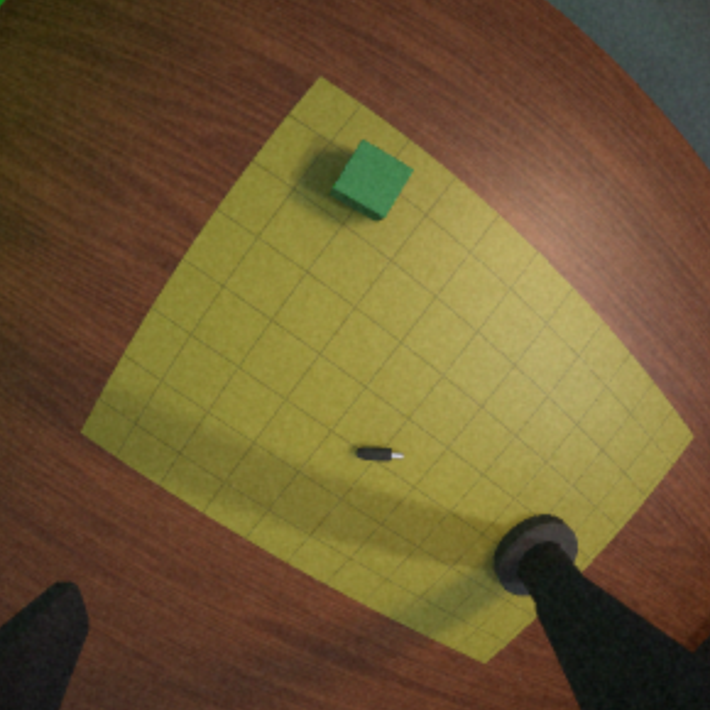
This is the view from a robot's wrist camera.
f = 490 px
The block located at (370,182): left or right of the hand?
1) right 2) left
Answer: 1
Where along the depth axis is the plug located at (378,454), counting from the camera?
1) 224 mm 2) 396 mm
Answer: 2
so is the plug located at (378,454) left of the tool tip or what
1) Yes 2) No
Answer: 2
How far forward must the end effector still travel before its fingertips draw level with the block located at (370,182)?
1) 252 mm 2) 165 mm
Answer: 1
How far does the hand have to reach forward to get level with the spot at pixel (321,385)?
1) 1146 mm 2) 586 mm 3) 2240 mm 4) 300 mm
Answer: 4
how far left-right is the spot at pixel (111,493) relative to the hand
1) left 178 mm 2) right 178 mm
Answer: 1
